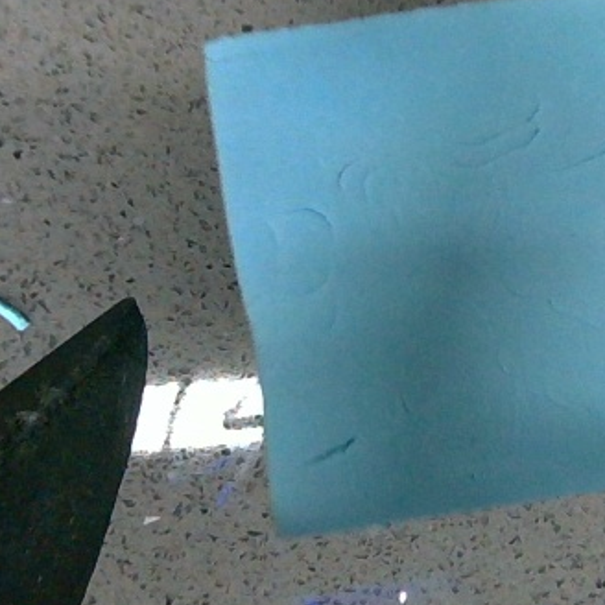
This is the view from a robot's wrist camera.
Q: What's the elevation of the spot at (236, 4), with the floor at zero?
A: Approx. 0.0 centimeters
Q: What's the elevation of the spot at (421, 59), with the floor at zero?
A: Approx. 12.0 centimeters
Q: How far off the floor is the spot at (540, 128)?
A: Approx. 12.1 centimeters
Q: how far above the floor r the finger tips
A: Approx. 10.7 centimeters
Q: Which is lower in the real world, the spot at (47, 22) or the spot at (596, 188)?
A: The spot at (47, 22)
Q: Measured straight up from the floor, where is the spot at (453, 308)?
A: Approx. 12.2 centimeters
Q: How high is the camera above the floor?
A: Approx. 20.8 centimeters
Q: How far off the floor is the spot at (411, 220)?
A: Approx. 12.2 centimeters
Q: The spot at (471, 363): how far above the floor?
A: Approx. 12.2 centimeters
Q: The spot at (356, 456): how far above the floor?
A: Approx. 12.1 centimeters
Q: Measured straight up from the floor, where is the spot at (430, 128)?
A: Approx. 12.1 centimeters
